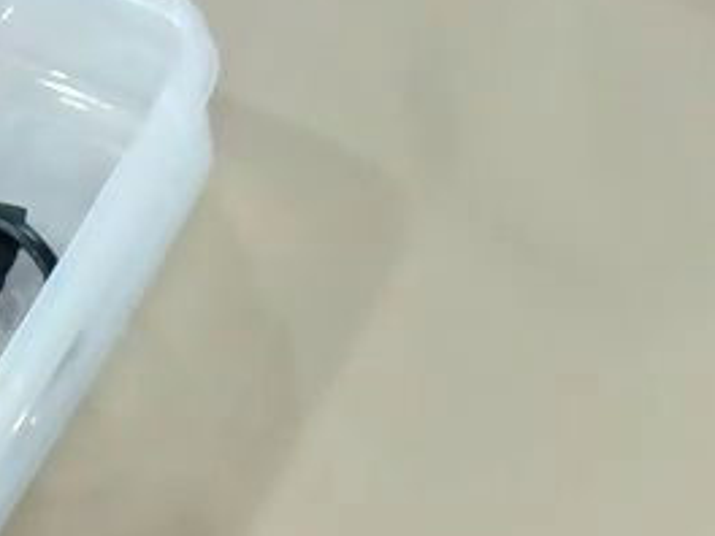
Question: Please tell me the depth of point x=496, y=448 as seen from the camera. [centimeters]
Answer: 45.3 cm.

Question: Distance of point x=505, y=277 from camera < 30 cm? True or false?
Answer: False

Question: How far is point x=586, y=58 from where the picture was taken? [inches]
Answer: 20.7 in from the camera.

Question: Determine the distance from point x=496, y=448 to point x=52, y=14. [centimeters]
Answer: Roughly 30.6 cm.

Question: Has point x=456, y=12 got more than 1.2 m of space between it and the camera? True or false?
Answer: False

